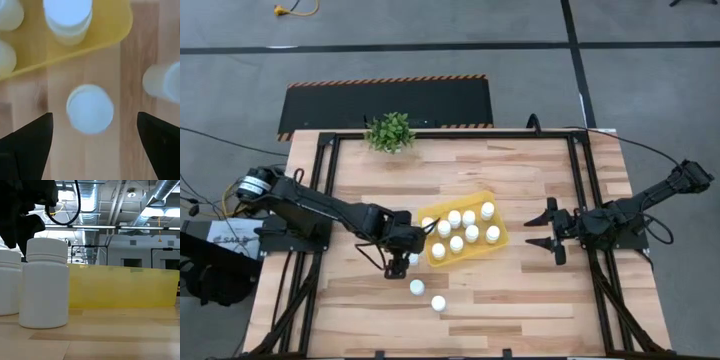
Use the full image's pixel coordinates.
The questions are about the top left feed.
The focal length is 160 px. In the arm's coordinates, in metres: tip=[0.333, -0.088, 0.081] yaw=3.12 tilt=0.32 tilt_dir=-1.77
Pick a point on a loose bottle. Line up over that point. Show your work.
Loose bottle: at (90, 108)
Spot straight below the gripper: (93, 115)
Gap right in the image ≈ -0.003 m
Gap up in the image ≈ 0.005 m
Image right, in the arm's axes = (cos(yaw), sin(yaw)) = (cos(3.12), sin(3.12)) = (-1.000, 0.022)
Image up, in the arm's axes = (-sin(yaw), cos(yaw)) = (-0.022, -1.000)
Move = gap right · image right + gap up · image up = -0.003 · (-1.000, 0.022) + 0.005 · (-0.022, -1.000) = (0.003, -0.005) m
Target = tip + move = (0.333, -0.088) + (0.003, -0.005) = (0.336, -0.093) m
Distance to move = √(0.003² + (-0.005)²) = 0.006 m
Lined up already (within 0.02 m)? 0.006 < 0.02, so yes
